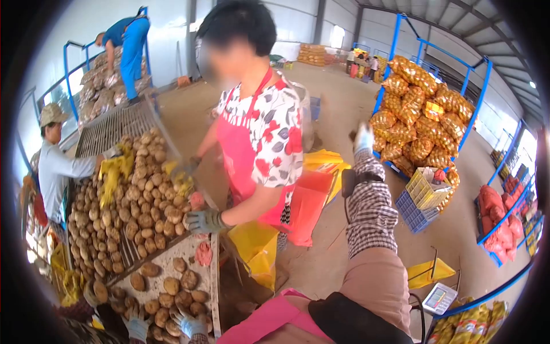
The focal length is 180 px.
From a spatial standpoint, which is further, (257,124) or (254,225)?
(254,225)

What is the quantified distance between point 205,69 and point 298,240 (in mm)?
1414

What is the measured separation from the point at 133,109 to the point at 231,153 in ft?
5.88

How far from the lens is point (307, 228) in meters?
1.32

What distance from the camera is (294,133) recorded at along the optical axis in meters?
0.47

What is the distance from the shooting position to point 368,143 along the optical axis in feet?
1.57

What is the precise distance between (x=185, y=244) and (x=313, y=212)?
85.8 cm

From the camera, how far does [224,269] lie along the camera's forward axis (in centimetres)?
119.2

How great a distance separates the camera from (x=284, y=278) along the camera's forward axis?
48.89 inches

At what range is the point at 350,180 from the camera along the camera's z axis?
1.331ft

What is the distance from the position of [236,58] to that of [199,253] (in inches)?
25.77

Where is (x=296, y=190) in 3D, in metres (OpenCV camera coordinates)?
(0.091, 0.118, 1.064)

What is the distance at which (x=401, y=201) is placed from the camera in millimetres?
1932

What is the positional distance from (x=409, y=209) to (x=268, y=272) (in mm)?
1931

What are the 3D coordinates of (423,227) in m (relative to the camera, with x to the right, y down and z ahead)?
(1.722, 0.684, 1.547)

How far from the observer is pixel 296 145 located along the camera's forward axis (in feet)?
1.62

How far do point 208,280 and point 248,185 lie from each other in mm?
418

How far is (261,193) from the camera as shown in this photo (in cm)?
52.7

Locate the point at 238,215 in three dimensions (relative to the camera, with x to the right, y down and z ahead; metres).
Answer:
(-0.154, 0.157, 0.609)
